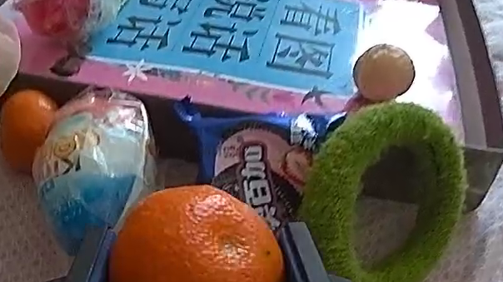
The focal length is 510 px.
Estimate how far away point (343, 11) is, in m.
0.341
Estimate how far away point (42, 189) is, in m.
0.188
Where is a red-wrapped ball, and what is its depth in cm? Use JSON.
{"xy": [68, 3], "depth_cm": 28.1}
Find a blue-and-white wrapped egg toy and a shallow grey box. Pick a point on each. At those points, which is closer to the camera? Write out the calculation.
Blue-and-white wrapped egg toy: pixel (93, 165), depth ≈ 18.3 cm
Shallow grey box: pixel (476, 57), depth ≈ 26.7 cm
Depths: 18.3 < 26.7
Closer: blue-and-white wrapped egg toy
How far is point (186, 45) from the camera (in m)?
0.310
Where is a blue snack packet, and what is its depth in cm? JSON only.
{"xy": [256, 165], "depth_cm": 19.6}
